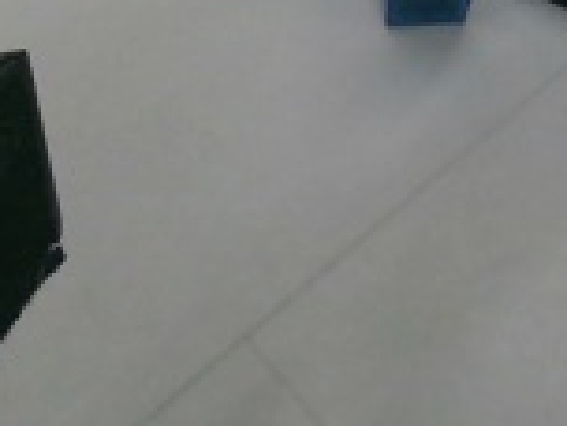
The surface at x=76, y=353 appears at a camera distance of 0.174 m.
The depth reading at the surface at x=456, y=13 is 0.199 m.
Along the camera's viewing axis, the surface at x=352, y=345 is 0.172 m out.
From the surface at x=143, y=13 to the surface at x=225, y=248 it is 0.068 m.
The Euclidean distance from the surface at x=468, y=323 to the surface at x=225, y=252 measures 0.055 m.
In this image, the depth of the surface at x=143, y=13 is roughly 0.208 m.
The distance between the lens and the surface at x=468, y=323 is 0.173 m.
